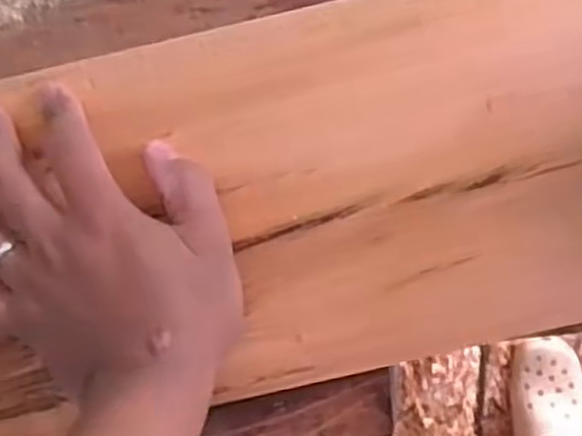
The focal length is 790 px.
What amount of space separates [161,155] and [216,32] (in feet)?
0.246

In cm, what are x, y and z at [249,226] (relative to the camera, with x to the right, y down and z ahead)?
(-2.1, 0.4, 42.6)

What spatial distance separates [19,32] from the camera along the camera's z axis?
462 mm

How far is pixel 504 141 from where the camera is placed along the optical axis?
0.399 meters

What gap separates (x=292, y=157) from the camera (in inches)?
16.61

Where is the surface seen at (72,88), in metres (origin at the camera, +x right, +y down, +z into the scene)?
(-0.114, -0.070, 0.434)

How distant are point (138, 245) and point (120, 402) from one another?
0.240 ft

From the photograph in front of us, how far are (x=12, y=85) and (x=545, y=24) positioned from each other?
0.940ft

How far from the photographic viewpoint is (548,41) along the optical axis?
0.388 m

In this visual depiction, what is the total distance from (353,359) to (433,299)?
5.6 cm

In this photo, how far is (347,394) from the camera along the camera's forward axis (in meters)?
0.448

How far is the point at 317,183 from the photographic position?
1.388 feet

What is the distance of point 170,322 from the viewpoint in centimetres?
39.8

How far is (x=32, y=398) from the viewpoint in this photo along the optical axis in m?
0.458

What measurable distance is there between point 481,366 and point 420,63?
33.50 inches

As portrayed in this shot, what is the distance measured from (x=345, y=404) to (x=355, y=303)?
6.3cm

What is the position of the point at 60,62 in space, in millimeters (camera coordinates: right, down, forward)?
(-128, -88, 459)

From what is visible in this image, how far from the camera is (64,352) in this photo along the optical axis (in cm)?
41.8
